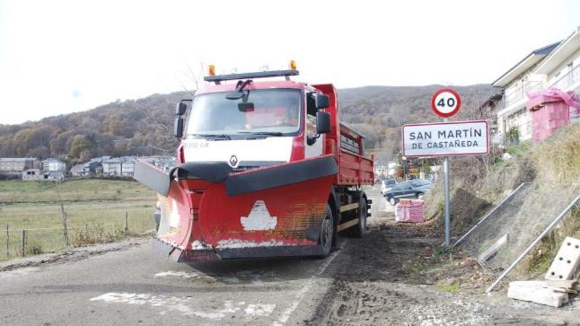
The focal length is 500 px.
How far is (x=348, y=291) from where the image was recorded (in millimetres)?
5887

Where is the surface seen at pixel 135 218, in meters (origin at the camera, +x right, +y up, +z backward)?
(-8.19, -2.93, -26.36)

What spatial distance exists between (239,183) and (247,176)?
0.44ft

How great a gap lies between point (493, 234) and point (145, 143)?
15.0 metres

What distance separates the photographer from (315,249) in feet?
22.9

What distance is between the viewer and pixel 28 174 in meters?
63.0

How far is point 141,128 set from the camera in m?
20.9

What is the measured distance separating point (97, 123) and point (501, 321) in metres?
35.5

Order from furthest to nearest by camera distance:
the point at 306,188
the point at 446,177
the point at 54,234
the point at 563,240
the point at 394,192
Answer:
1. the point at 394,192
2. the point at 54,234
3. the point at 446,177
4. the point at 306,188
5. the point at 563,240

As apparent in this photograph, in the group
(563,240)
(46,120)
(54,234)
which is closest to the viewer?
(563,240)

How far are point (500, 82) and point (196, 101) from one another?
48018 millimetres

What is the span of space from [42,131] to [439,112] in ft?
164

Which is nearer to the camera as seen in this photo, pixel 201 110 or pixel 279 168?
pixel 279 168

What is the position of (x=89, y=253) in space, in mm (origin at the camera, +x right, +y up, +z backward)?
(-3828, -1741, -9523)

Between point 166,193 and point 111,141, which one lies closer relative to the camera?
point 166,193

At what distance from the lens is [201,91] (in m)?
8.32

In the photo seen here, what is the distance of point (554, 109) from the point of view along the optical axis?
998 cm

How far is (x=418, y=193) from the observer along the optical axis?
27.1 meters

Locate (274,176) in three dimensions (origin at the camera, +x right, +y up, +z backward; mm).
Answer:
(-202, -172, -6477)

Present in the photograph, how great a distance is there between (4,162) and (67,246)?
189ft

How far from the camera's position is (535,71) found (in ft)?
129

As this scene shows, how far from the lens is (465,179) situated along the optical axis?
48.2ft

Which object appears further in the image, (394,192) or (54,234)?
(394,192)
